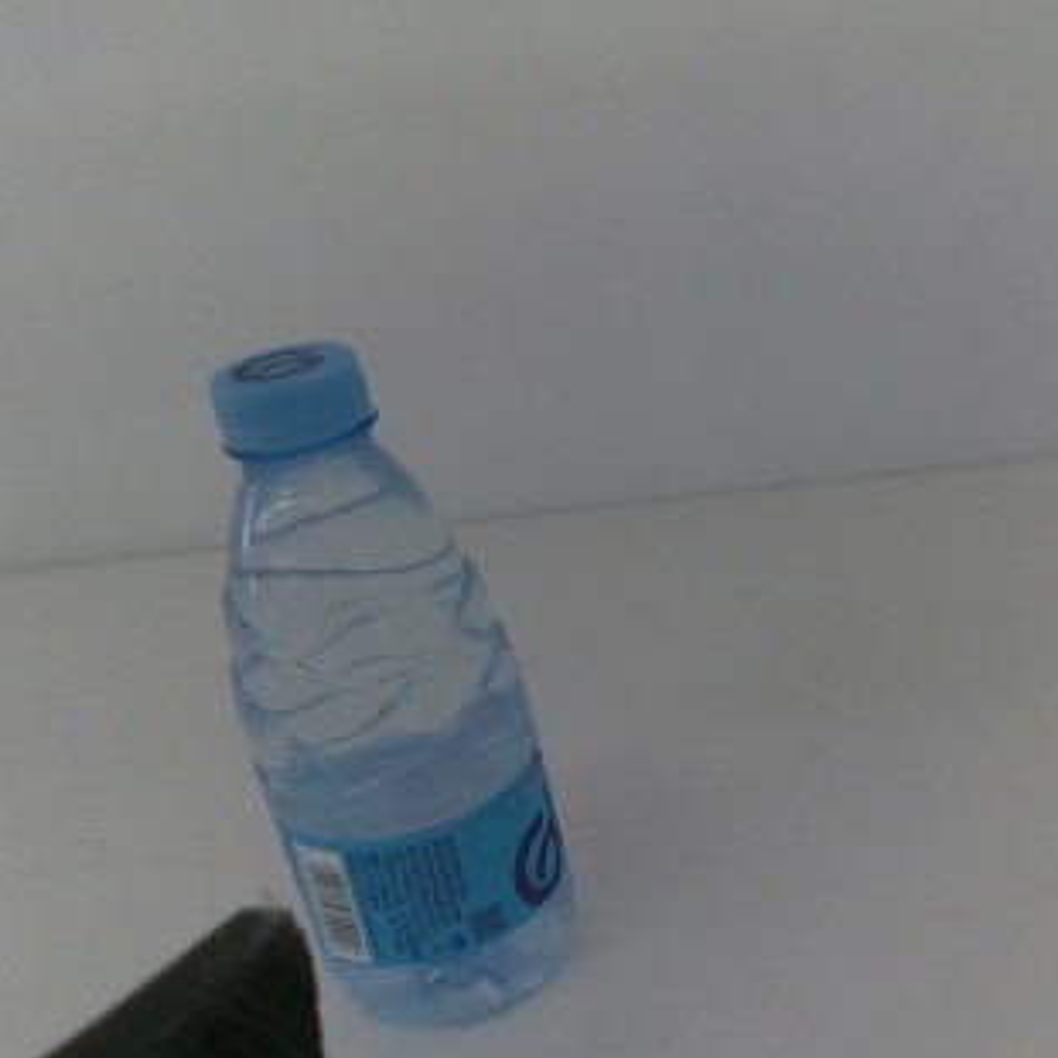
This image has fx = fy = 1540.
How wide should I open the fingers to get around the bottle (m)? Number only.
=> 0.06
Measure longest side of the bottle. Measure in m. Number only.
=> 0.17
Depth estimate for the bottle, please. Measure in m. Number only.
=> 0.34
